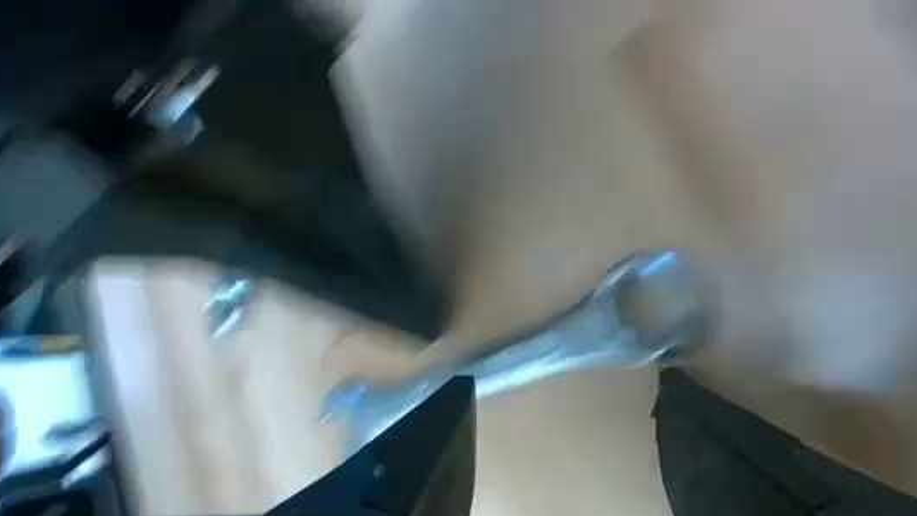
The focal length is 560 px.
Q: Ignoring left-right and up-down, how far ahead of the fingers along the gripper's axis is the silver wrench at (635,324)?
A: The silver wrench at (635,324): 10 mm.
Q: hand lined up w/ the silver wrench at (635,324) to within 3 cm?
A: Yes.
